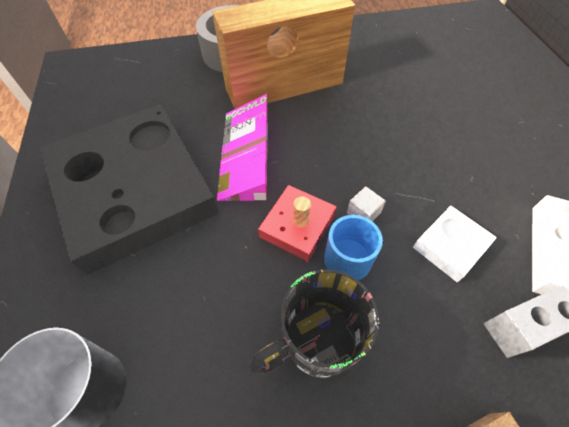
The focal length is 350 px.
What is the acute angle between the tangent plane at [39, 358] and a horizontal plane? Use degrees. 87
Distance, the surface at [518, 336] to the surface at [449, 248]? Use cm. 9.7
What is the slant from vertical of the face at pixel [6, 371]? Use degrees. 2
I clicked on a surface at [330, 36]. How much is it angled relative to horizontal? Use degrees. 90
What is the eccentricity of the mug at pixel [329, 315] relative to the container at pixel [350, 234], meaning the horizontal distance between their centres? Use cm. 8.9
